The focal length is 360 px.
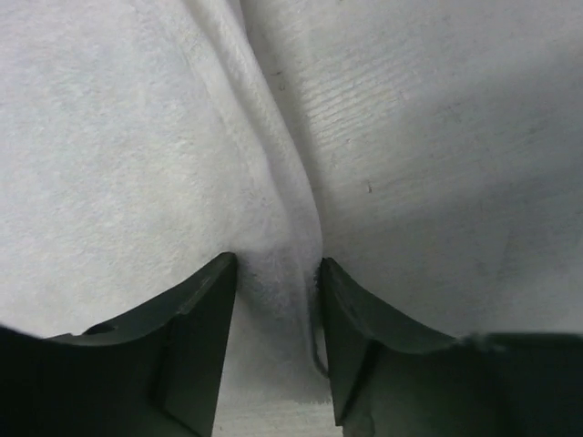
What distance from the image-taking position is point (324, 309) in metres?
0.135

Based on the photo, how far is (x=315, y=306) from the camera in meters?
0.156

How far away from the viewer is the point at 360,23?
125 millimetres

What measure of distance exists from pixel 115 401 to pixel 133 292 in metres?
0.141

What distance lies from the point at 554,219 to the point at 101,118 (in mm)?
192

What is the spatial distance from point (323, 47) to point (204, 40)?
0.151 ft

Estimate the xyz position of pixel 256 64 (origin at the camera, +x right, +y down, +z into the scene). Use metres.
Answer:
(-0.013, -0.061, 0.137)

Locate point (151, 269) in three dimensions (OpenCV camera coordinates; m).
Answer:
(-0.069, 0.023, 0.180)

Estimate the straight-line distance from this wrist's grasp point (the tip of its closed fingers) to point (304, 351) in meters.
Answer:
0.046

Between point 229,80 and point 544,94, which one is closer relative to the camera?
point 544,94

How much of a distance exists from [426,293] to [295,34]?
11.2 centimetres

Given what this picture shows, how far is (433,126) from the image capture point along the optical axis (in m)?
0.126

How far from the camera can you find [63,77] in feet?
0.550

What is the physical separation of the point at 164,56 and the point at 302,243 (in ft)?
0.319

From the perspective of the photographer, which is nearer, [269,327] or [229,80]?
[229,80]

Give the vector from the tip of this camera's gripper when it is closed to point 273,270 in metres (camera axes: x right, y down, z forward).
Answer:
(-0.002, 0.003, 0.004)

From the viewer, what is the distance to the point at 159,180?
0.167 m

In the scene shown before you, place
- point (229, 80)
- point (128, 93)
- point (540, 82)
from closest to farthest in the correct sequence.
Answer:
point (540, 82)
point (229, 80)
point (128, 93)

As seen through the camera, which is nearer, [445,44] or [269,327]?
[445,44]

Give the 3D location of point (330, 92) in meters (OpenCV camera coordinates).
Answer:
(0.015, -0.049, 0.134)

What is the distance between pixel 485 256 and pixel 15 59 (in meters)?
0.229

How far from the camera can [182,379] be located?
0.082 metres

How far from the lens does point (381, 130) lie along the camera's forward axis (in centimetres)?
13.2

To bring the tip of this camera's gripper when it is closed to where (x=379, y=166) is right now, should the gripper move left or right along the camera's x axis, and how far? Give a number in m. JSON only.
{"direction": "right", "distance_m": 0.039}

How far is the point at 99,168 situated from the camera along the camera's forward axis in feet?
0.574

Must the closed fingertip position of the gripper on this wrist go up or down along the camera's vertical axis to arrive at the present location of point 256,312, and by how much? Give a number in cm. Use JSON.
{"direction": "down", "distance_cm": 2.4}

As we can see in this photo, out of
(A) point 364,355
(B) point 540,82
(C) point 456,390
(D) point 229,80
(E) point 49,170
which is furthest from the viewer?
(E) point 49,170
